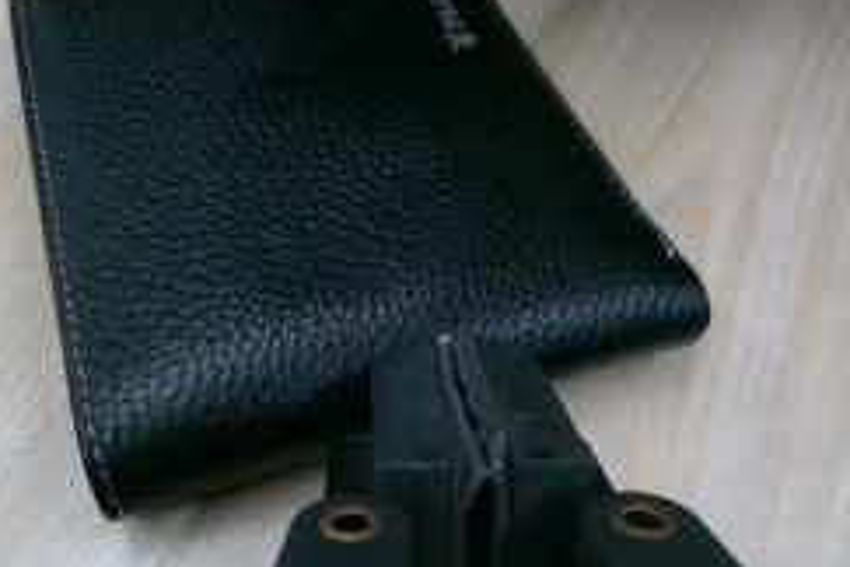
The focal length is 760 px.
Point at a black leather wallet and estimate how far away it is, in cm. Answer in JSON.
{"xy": [330, 183], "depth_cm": 12.7}
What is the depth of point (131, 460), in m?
0.103
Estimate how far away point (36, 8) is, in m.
0.146
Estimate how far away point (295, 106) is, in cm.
13.5
